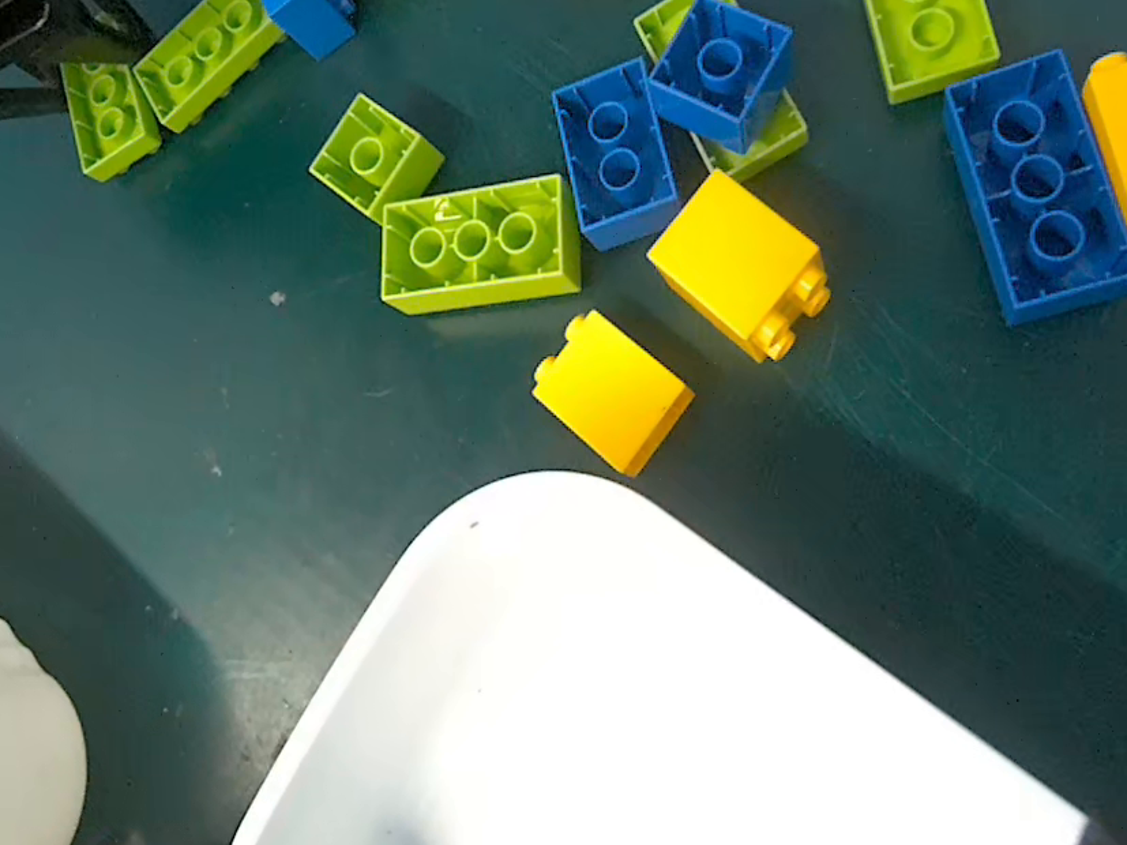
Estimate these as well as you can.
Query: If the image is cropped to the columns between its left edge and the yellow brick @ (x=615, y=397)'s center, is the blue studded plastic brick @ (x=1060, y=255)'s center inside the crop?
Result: No.
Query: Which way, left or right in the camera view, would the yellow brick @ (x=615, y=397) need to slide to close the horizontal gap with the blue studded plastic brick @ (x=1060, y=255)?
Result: Right.
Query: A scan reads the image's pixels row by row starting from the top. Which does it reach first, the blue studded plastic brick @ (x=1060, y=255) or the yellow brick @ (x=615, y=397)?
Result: The blue studded plastic brick.
